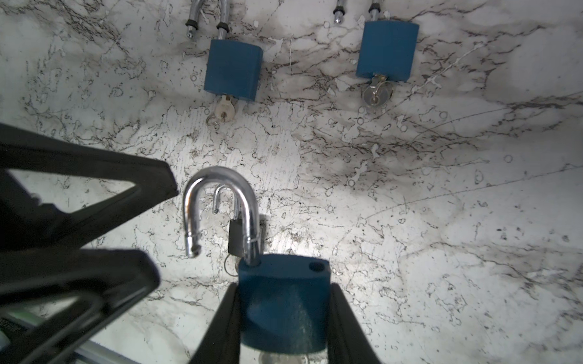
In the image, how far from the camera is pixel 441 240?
0.175 meters

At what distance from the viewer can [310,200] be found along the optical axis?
18.9cm

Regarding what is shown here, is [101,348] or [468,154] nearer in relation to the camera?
[468,154]

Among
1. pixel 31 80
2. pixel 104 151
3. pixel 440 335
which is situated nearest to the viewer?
pixel 104 151

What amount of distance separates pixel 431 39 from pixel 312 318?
0.192 meters

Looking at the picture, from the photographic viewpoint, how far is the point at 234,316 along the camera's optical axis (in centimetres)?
7.5

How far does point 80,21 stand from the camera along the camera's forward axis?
20.8 cm

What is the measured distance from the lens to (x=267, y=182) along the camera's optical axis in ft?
0.635

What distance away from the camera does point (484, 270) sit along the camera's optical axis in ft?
0.564

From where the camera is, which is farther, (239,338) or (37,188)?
(37,188)

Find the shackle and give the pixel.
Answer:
(219,187)

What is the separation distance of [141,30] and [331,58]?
17.9 centimetres

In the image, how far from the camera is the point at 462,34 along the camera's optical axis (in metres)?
0.156

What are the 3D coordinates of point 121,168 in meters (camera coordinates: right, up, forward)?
(-0.066, 0.005, 0.085)

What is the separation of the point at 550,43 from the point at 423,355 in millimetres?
236

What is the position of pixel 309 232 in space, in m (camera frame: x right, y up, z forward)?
(0.015, -0.040, 0.192)

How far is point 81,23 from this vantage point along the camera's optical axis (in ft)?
0.683

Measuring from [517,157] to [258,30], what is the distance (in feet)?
0.716
